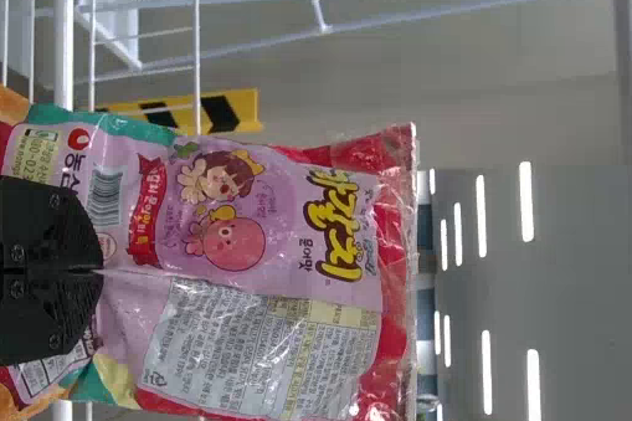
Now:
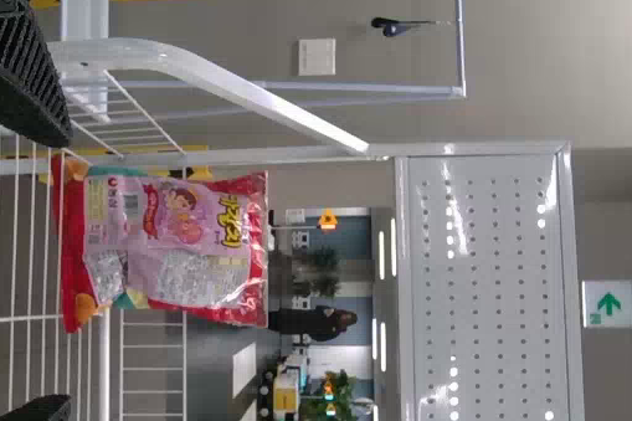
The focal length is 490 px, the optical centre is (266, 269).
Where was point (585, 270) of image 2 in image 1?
out of view
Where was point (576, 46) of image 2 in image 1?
out of view
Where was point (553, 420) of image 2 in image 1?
out of view
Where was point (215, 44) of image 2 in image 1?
out of view
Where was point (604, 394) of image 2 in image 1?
out of view
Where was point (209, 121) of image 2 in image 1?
[256, 60]
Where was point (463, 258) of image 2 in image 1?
out of view
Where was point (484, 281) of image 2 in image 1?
out of view
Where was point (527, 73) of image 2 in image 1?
out of view
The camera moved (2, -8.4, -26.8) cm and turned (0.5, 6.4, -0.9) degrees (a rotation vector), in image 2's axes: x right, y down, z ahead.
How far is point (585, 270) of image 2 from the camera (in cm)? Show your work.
Same point in image 1: out of view, so can't triangulate
Depth ≈ 231.4 cm
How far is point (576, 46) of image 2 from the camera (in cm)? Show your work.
Same point in image 1: out of view, so can't triangulate
Depth ≈ 148.7 cm
